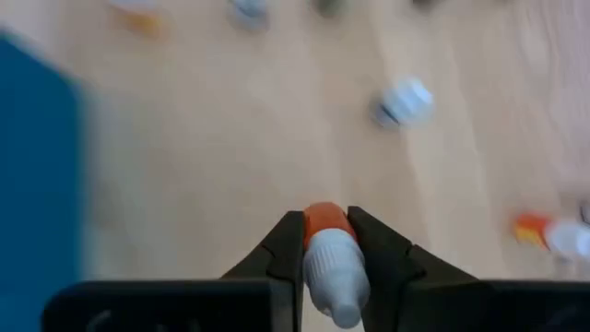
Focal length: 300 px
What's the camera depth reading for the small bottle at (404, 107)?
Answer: Around 16 centimeters.
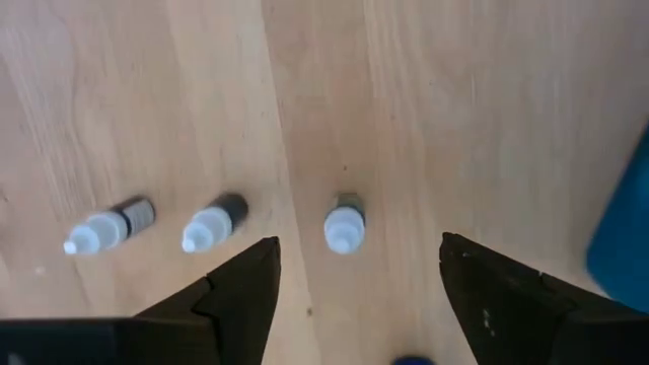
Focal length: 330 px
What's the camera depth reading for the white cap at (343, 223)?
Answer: Around 13 centimeters.
